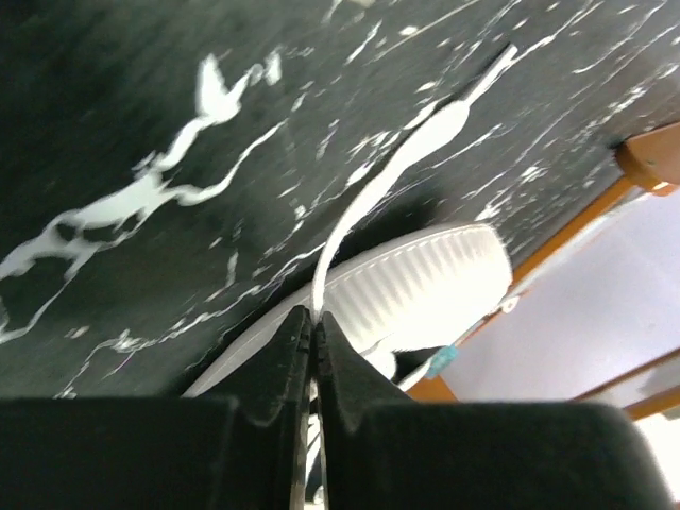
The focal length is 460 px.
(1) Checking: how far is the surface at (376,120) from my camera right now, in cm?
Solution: ~11.0 centimetres
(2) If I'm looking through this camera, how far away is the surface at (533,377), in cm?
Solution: ~72.7 centimetres
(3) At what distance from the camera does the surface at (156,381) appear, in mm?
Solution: ~164 millimetres
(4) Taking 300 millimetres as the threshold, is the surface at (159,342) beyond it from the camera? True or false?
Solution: false
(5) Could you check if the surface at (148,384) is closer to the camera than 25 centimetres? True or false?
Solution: true
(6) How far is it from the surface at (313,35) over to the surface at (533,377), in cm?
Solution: ~75.4 centimetres
